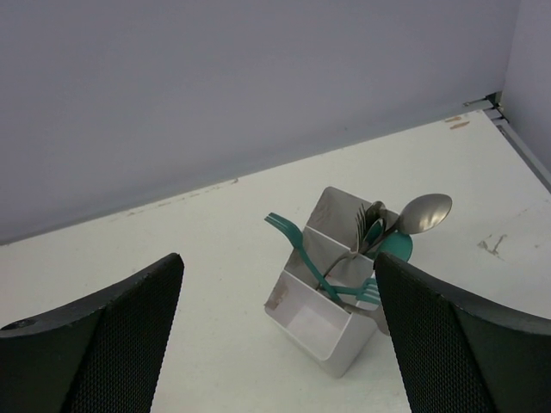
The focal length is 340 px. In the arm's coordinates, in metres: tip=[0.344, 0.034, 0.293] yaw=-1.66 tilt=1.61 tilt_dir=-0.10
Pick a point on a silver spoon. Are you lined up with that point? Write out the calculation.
Silver spoon: at (427, 210)
Spot straight below the gripper: (371, 402)
Offset right in the image ≈ 0.088 m
Offset up in the image ≈ 0.105 m
Image right, in the arm's axes = (cos(yaw), sin(yaw)) = (cos(-1.66), sin(-1.66)) = (-0.089, -0.996)
Image up, in the arm's axes = (-sin(yaw), cos(yaw)) = (0.996, -0.089)
Move = offset right * image right + offset up * image up = 0.088 * (-0.089, -0.996) + 0.105 * (0.996, -0.089) = (0.097, -0.097) m
New position = tip + move = (0.344, 0.034) + (0.097, -0.097) = (0.441, -0.063) m
Length of the move = sqrt(0.097^2 + (-0.097)^2) = 0.137 m
Lined up (within 0.02 m)? 0.137 >= 0.02, so no
